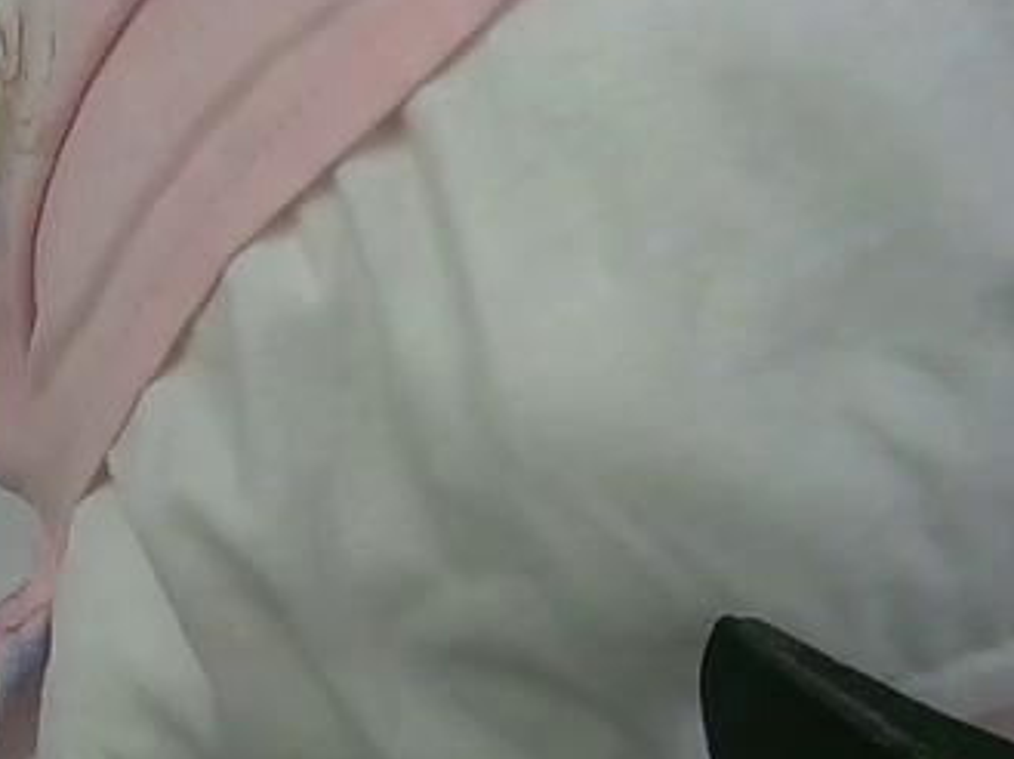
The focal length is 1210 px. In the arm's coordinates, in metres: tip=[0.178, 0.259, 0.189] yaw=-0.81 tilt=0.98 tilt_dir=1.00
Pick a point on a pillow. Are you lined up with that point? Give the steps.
Pillow: pixel (661, 294)
Going straight down, the gripper lands at: (347, 625)
Error right in the image ≈ 0.043 m
Error up in the image ≈ 0.039 m
Image right, in the arm's axes = (cos(yaw), sin(yaw)) = (cos(-0.81), sin(-0.81)) = (0.689, -0.724)
Image up, in the arm's axes = (-sin(yaw), cos(yaw)) = (0.724, 0.689)
Move = error right × image right + error up × image up = 0.043 × (0.689, -0.724) + 0.039 × (0.724, 0.689) = (0.058, -0.004) m
New position = tip + move = (0.178, 0.259) + (0.058, -0.004) = (0.236, 0.255) m
Distance to move = √(0.058² + (-0.004)²) = 0.058 m
Lined up (within 0.02 m)? 0.058 ≥ 0.02, so no
